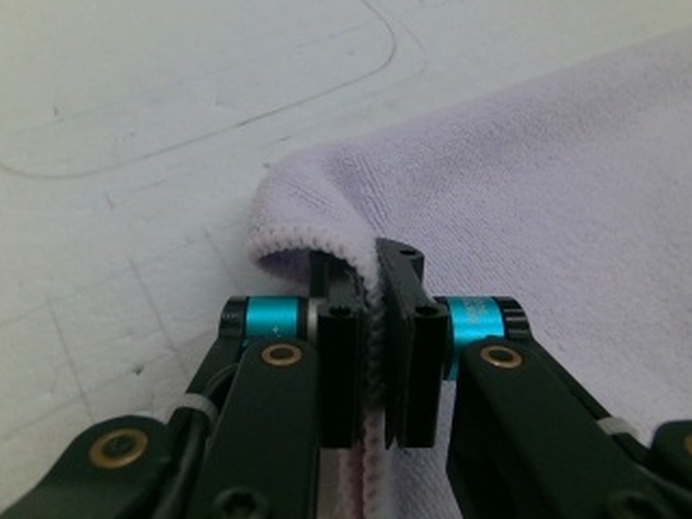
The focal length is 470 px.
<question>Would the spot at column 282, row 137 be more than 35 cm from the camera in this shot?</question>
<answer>no</answer>
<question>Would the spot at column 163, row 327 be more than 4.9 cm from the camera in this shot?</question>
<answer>yes</answer>
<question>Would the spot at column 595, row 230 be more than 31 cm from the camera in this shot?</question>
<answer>no</answer>
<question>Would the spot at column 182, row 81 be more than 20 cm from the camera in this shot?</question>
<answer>no</answer>
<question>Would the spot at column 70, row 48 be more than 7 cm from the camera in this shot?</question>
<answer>yes</answer>
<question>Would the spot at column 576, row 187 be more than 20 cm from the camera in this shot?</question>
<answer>no</answer>
